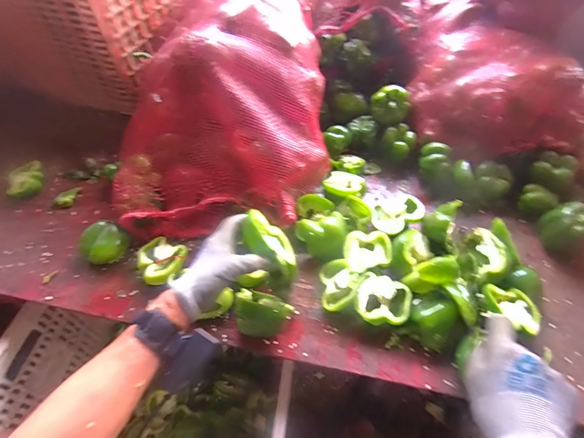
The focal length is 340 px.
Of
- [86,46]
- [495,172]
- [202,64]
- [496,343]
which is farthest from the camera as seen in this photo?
[86,46]

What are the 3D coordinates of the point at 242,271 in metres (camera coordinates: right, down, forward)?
(-0.060, 0.064, 0.411)

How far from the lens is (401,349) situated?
20.33 inches

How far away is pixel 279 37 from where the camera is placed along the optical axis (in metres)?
0.64

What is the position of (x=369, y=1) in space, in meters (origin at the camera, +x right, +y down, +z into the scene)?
(0.187, -0.521, 0.807)

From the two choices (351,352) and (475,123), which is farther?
(475,123)

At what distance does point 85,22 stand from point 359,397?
3.414 ft

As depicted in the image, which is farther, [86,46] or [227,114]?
[86,46]

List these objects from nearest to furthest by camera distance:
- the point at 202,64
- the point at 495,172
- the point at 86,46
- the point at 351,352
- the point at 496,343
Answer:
1. the point at 496,343
2. the point at 351,352
3. the point at 202,64
4. the point at 495,172
5. the point at 86,46

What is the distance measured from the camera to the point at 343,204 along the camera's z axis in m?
0.64

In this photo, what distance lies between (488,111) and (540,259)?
312mm

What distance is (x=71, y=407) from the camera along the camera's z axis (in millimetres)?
302

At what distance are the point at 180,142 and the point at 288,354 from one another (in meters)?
0.46

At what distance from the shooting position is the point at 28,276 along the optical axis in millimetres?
606

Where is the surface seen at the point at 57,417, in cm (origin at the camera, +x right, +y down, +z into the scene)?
(-20.2, 17.2, 29.4)

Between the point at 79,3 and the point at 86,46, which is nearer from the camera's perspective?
the point at 79,3

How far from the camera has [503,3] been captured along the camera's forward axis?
2.554 feet

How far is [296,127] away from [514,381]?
1.688ft

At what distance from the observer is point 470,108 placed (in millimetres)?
702

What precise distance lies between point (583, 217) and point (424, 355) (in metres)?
0.39

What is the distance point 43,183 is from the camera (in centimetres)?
73.6

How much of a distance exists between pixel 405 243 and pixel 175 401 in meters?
0.55

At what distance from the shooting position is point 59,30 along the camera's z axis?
2.730 ft
